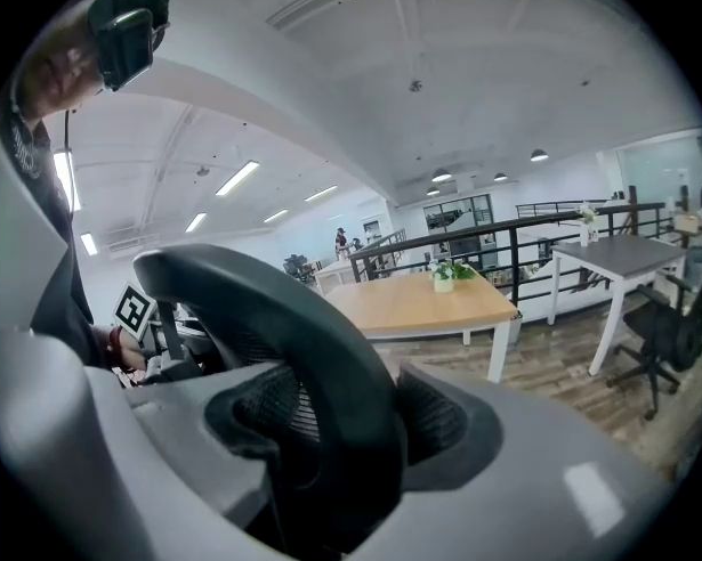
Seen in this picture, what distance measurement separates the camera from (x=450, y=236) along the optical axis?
4.878ft

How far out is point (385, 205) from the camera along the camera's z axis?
560.0 cm

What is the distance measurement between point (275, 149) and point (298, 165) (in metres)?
1.021

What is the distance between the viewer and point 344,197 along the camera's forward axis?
5860 mm

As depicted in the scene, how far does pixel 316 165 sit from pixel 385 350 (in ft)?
16.494

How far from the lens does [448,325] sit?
2.176 ft

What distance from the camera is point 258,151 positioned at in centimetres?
289.6

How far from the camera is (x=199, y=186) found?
9.948 ft

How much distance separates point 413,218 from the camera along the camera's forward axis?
732.5 centimetres

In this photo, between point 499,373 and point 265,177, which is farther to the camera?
point 265,177

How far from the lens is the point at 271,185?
14.905 ft

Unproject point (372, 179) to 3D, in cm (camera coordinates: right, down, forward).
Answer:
(41.5, -192.6, 296.8)

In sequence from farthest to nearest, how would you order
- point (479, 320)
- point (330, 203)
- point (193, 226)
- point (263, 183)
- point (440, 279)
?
1. point (330, 203)
2. point (263, 183)
3. point (193, 226)
4. point (440, 279)
5. point (479, 320)

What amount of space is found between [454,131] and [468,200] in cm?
397.9

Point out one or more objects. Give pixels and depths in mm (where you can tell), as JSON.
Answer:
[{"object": "small potted plant", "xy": [443, 276], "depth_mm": 873}, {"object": "grey table", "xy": [623, 255]}, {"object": "pale wooden table", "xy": [427, 306], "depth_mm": 824}]

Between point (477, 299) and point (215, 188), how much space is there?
18.296 feet

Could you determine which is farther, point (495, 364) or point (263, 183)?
point (263, 183)

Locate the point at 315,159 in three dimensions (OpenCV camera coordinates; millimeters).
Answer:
(-951, -3263, 3971)
